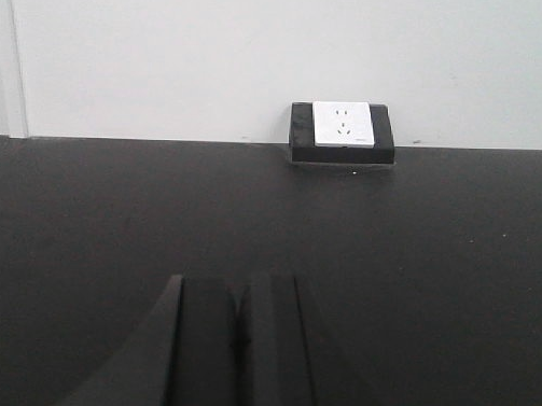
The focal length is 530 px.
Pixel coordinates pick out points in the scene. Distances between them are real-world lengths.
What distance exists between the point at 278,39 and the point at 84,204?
378 mm

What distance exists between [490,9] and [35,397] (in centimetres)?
75.1

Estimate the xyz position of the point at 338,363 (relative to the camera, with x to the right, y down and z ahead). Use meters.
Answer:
(0.011, 0.026, 0.091)

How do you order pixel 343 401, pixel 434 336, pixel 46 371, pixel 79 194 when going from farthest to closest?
pixel 79 194 > pixel 434 336 > pixel 46 371 > pixel 343 401

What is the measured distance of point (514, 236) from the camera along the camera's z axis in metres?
0.583

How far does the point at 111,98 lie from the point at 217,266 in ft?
1.435

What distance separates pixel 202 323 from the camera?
100 millimetres

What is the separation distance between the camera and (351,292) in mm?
467

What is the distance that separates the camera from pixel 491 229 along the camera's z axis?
1.951 ft

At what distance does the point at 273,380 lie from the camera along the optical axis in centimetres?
8.4

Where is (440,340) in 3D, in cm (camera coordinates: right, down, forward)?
(12.6, 10.2, 41.5)

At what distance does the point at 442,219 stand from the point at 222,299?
0.543 meters

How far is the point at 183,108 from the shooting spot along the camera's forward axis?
2.707 ft

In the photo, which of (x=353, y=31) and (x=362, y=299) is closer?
(x=362, y=299)

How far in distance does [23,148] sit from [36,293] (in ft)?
1.348

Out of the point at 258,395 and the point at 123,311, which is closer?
the point at 258,395

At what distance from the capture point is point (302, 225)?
0.581m

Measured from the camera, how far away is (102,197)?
2.045 ft

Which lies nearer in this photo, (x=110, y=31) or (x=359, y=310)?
(x=359, y=310)

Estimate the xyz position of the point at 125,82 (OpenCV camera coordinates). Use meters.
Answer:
(-0.222, -0.185, 0.804)

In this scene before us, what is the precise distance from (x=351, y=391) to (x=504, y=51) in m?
0.828

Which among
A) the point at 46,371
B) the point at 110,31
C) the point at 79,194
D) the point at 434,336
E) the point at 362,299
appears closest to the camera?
the point at 46,371

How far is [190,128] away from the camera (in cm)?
83.9
